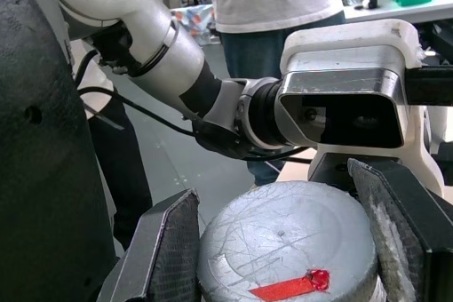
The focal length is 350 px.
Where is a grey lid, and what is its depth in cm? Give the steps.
Position in the image: (285, 229)
Edges: (198, 266), (375, 259)
Apparent size = √((375 − 198)² + (266 − 259)²) = 177 px
Actual size ≈ 4.2 cm
Depth = focal length × actual size / apparent size = 350 × 4.2 / 177 = 8.3 cm
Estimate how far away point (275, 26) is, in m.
1.047
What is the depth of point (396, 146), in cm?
13.1
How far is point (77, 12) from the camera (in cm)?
24.5
